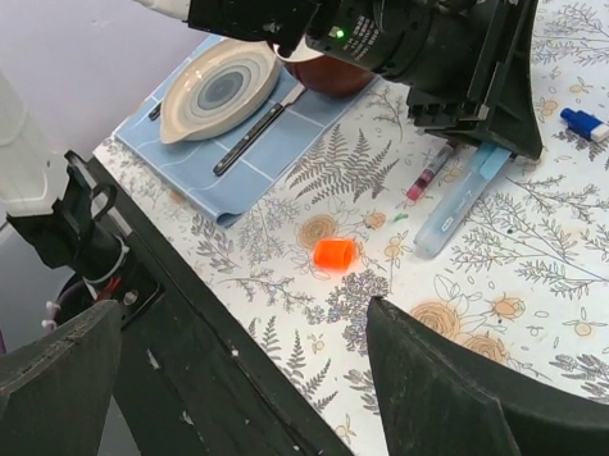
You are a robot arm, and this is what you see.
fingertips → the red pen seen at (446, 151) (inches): 14.4
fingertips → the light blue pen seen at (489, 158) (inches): 12.9
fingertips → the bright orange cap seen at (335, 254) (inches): 12.1
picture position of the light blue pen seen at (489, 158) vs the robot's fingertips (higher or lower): higher
